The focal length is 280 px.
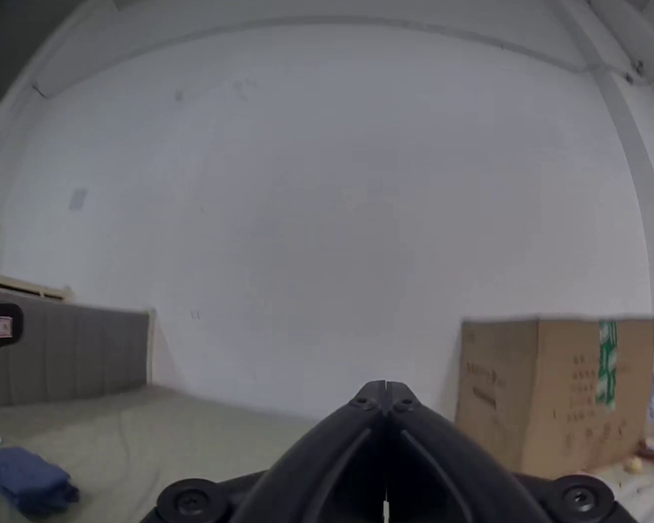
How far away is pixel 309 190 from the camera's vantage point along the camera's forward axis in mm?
1369

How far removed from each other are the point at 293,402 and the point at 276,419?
0.136m

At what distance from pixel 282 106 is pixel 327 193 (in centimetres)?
68.5

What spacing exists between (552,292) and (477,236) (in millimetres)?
515

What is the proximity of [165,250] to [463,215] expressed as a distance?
1.562m

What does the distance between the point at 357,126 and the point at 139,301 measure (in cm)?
152.4

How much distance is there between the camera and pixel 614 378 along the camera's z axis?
0.452 m

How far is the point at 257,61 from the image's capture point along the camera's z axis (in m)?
1.663

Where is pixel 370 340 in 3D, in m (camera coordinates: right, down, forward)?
(0.180, 0.344, 1.178)

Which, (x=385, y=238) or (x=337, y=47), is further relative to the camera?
(x=337, y=47)

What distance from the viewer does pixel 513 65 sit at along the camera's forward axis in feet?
4.889

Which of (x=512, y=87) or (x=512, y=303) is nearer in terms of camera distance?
(x=512, y=303)

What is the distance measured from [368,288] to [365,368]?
35.4 centimetres

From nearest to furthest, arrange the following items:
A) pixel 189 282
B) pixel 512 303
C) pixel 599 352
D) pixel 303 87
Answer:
pixel 599 352 < pixel 512 303 < pixel 189 282 < pixel 303 87

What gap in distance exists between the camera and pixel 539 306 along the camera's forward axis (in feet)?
3.624

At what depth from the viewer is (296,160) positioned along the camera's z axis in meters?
1.420

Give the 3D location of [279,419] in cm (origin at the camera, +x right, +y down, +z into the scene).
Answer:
(-21.8, 64.5, 104.6)

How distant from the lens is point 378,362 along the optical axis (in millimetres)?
1154

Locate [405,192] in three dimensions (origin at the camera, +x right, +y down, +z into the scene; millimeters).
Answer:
(376, -342, 1311)

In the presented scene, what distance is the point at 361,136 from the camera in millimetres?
1414

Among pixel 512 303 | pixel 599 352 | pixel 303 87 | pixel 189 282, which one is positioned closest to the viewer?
pixel 599 352

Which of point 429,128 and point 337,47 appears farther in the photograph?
point 337,47

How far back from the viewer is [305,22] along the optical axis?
1731mm
